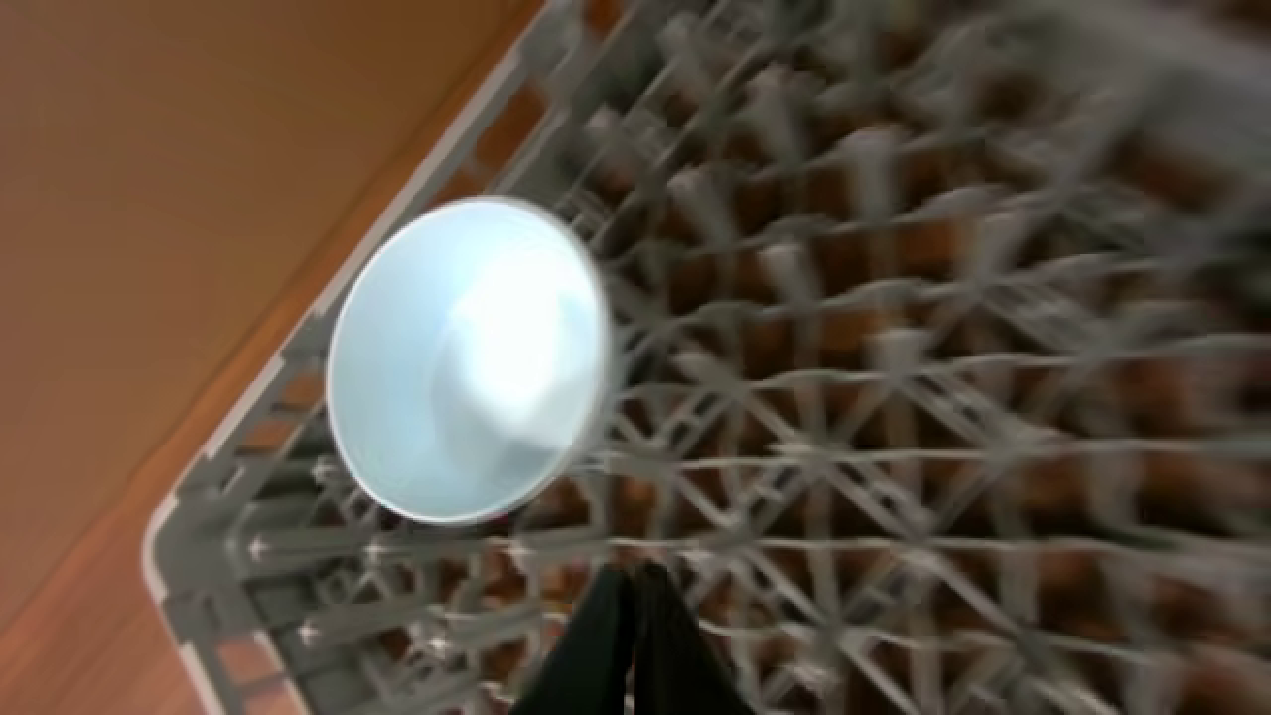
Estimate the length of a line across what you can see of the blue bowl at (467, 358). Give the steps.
Physical size ≈ 12.1 cm
Opposite edges: (354, 476), (584, 246)
Size in the image = √((584 - 354)² + (476 - 246)²) = 325 px
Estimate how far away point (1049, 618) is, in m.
0.250
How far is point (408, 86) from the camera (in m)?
0.444
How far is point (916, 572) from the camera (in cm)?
27.4
